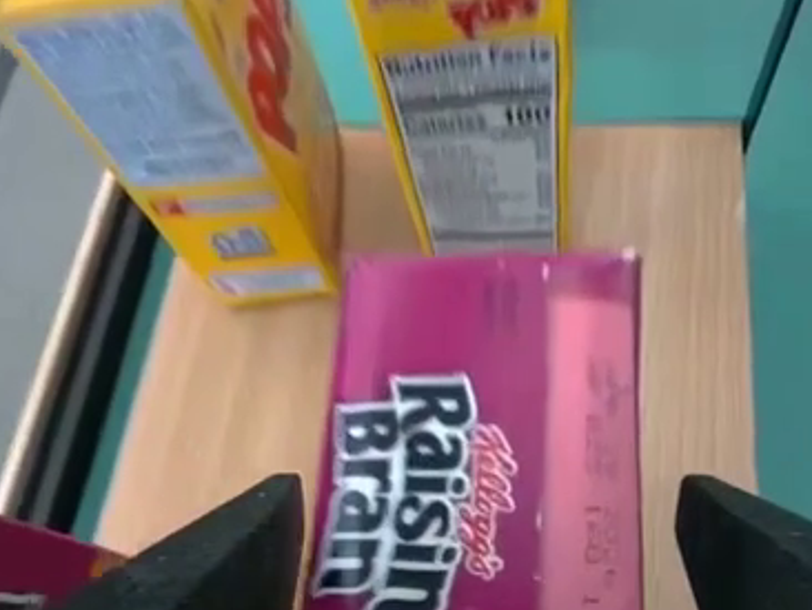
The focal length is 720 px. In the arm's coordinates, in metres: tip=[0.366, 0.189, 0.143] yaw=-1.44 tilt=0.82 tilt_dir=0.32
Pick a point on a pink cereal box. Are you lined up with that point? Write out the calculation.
Pink cereal box: pixel (478, 506)
Going straight down, the gripper lands at: (494, 504)
Gap right in the image ≈ 0.001 m
Gap up in the image ≈ -0.007 m
Image right, in the arm's axes = (cos(yaw), sin(yaw)) = (cos(-1.44), sin(-1.44)) = (0.130, -0.991)
Image up, in the arm's axes = (-sin(yaw), cos(yaw)) = (0.991, 0.130)
Move = gap right · image right + gap up · image up = 0.001 · (0.130, -0.991) + (-0.007) · (0.991, 0.130) = (-0.007, -0.002) m
New position = tip + move = (0.366, 0.189) + (-0.007, -0.002) = (0.359, 0.187) m
Length of the move = √((-0.007)² + (-0.002)²) = 0.007 m
Lined up (within 0.02 m)? 0.007 < 0.02, so yes
